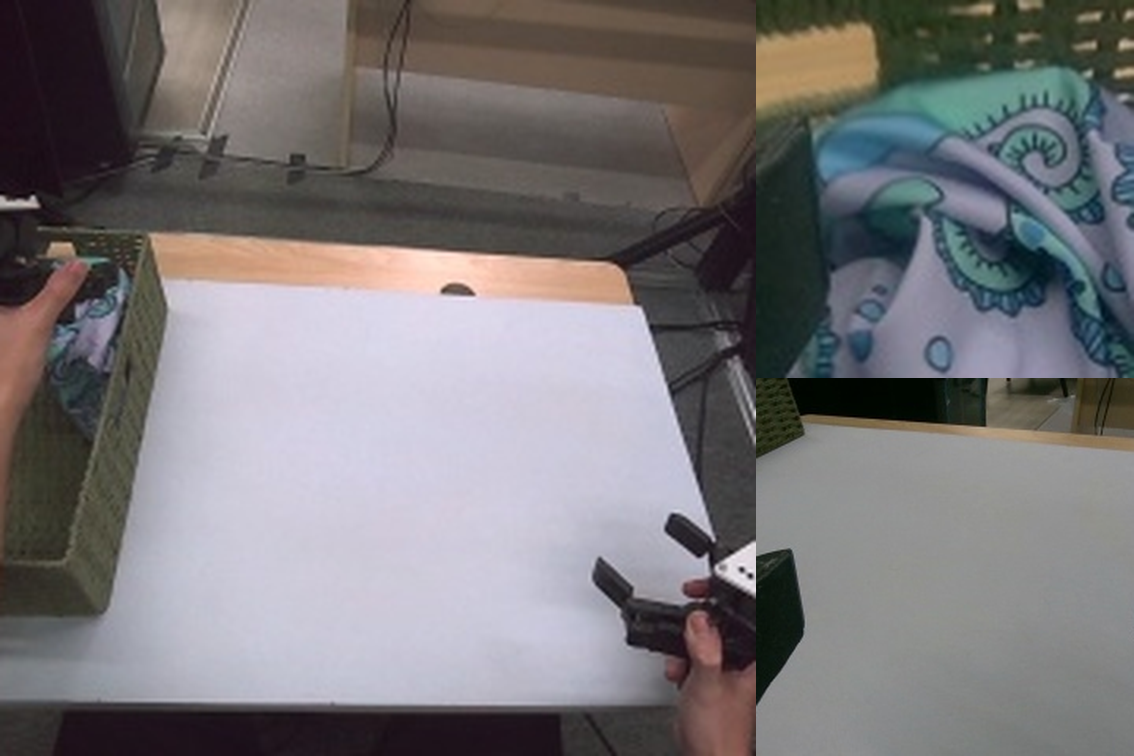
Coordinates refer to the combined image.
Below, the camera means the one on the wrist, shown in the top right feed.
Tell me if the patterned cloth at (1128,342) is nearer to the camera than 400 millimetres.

yes

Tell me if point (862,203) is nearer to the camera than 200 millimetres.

yes

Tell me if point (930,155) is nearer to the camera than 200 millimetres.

yes

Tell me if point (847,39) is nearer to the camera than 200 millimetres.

no

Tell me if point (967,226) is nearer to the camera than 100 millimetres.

no

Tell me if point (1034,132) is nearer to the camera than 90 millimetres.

no

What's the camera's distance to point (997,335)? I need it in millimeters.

160

